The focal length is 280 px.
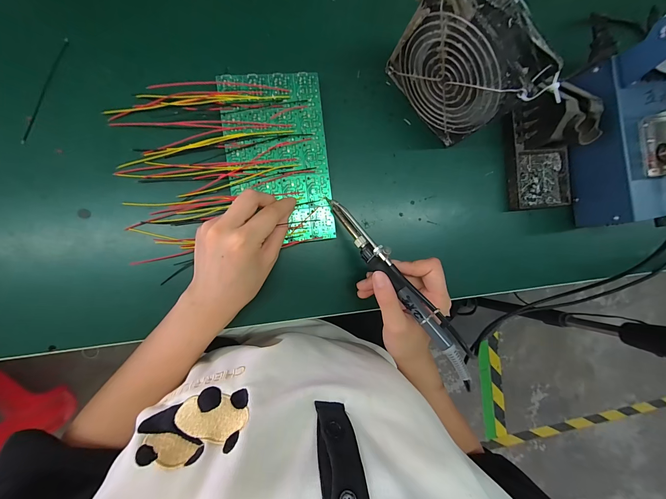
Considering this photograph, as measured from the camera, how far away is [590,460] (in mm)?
1321

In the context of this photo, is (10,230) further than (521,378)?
No

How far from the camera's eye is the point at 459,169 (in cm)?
34.3

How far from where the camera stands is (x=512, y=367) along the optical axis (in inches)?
47.99

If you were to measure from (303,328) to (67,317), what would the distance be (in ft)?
0.874

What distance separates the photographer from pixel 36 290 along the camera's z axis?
0.898 ft

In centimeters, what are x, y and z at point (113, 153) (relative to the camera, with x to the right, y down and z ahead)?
(-21.8, -9.5, 28.1)

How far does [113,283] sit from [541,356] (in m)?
1.566

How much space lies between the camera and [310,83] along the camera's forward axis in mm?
298

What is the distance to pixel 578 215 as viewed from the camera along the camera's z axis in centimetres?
36.2

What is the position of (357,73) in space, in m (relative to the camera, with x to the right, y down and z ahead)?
(0.028, -0.200, 0.322)

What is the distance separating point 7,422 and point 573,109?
135.8cm

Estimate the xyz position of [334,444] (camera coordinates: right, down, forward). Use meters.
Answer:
(0.001, 0.122, 0.178)

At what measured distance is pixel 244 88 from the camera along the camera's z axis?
0.289 meters

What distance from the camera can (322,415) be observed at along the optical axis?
19.6cm

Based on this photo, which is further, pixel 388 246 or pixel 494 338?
pixel 494 338

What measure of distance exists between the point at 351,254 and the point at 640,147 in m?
0.331

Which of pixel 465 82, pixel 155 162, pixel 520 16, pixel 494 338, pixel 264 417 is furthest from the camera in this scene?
pixel 494 338

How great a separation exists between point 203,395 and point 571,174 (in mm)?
468

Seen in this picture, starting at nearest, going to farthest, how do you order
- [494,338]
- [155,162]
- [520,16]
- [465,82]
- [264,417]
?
[264,417] → [520,16] → [465,82] → [155,162] → [494,338]

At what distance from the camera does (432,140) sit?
33.6 cm

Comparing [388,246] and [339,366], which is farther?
[388,246]

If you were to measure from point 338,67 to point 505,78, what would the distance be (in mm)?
171
